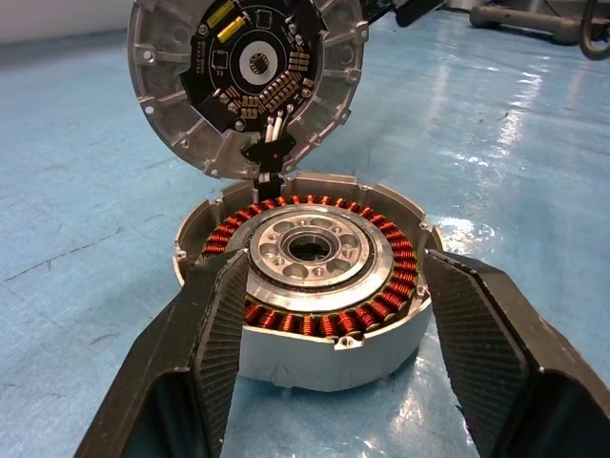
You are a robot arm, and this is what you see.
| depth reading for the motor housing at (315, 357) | 10.2 centimeters. |
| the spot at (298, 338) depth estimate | 9.7 centimeters. |
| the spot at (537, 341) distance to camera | 6.3 centimeters. |
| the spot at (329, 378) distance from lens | 10.8 centimeters. |
